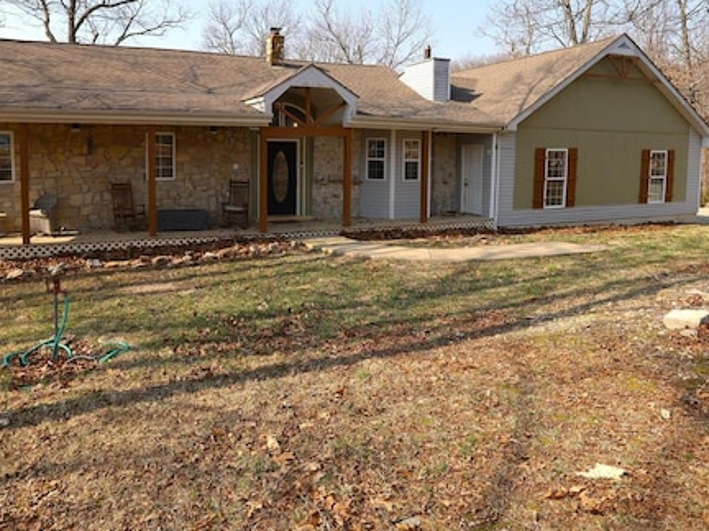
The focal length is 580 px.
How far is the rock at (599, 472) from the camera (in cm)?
316.0
